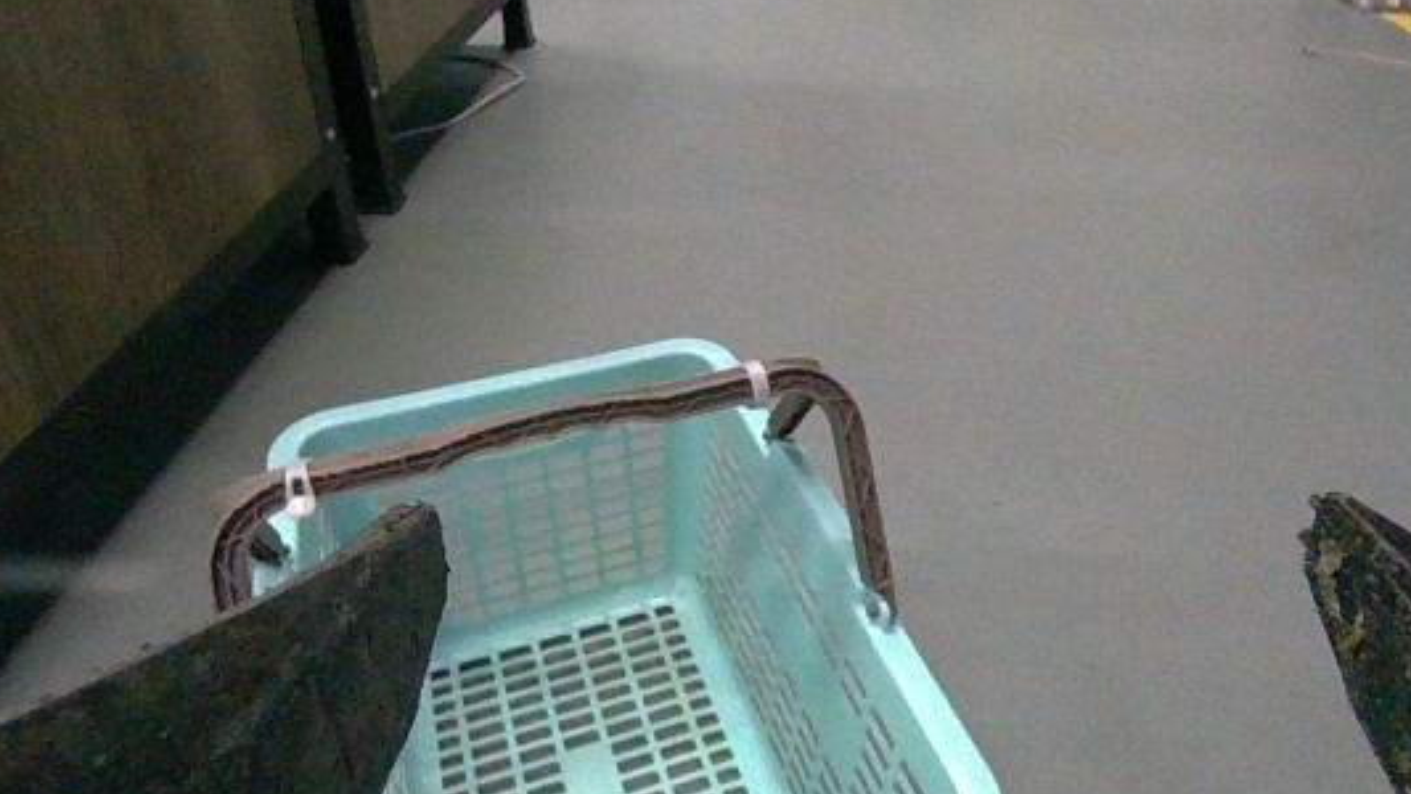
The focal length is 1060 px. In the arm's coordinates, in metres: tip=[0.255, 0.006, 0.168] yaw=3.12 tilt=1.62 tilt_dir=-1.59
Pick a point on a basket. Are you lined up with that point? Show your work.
Basket: at (946, 787)
Going straight down, the gripper lands: below the picture
Offset right in the picture ≈ 0.076 m
Offset up in the picture ≈ 0.207 m
Picture right, in the arm's axes = (cos(yaw), sin(yaw)) = (cos(3.12), sin(3.12)) = (-1.000, 0.022)
Picture up, in the arm's axes = (-sin(yaw), cos(yaw)) = (-0.022, -1.000)
Move = offset right · picture right + offset up · picture up = 0.076 · (-1.000, 0.022) + 0.207 · (-0.022, -1.000) = (-0.081, -0.205) m
Target = tip + move = (0.255, 0.006) + (-0.081, -0.205) = (0.174, -0.199) m
Length of the move = √((-0.081)² + (-0.205)²) = 0.220 m
Lined up (within 0.02 m)? 0.220 ≥ 0.02, so no
